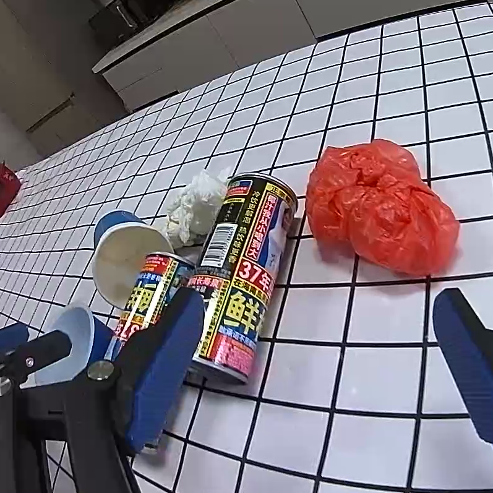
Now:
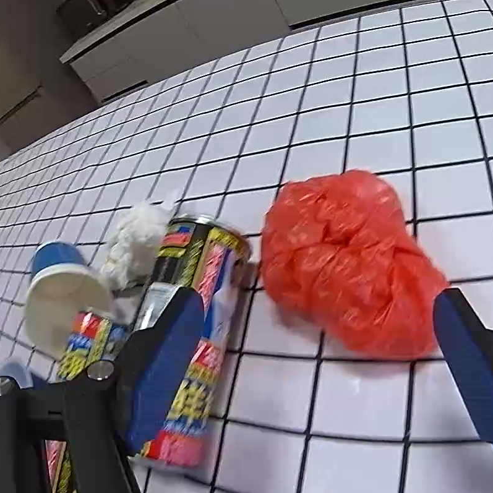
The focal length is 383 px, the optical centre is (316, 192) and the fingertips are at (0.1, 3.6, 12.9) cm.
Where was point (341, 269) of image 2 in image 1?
[371, 201]
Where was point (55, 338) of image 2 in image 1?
[117, 291]
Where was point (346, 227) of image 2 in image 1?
[373, 173]
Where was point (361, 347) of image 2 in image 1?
[387, 259]
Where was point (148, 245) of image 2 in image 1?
[210, 204]
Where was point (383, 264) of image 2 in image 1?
[403, 198]
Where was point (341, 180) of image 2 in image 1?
[370, 146]
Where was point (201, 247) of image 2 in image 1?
[259, 196]
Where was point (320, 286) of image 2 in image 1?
[355, 214]
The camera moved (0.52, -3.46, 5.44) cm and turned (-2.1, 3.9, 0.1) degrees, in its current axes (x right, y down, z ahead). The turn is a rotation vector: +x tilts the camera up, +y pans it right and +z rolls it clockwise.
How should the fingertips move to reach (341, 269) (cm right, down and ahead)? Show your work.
Same point in image 1: (371, 201)
Lens distortion: small
With the camera's turn undone = (371, 201) rotated by (2.1, -3.9, -0.1) degrees = (345, 187)
Parallax in y = 187 - 269 = -82 px
Pixels from centre = 187 - 192 = -5 px
Depth = (focal length * move down - pixels from centre * move ahead) / parallax = (383 * (-3.46) - (-5) * 5.44) / (-82) = (-1325.18 - (-27.2)) / (-82) = -1297.98 / (-82) = 15.8 cm
Right of the camera = (x - centre x) * depth / focal length = (341 - 316) * 15.8 / 383 = 1.0 cm
Down from the camera = (y - centre y) * depth / focal length = (269 - 192) * 15.8 / 383 = 3.2 cm
Offset = (right, down, depth) - fingertips = (1.0, 3.2, 15.8) - (0.1, 3.6, 12.9) = (0.9, -0.4, 2.9) cm
Would the fingertips close on that exact spot? no
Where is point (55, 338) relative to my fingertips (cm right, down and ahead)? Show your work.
Same point in image 1: (117, 291)
Lens distortion: too large to triangulate
Depth ~ 18.9 cm
Right of the camera ~ -16.7 cm
Down from the camera ~ 9.3 cm
Offset = (right, down, depth) - fingertips = (-16.7, 9.3, 18.9) - (0.1, 3.6, 12.9) = (-16.8, 5.7, 6.0) cm
Would the fingertips close on that exact spot? no
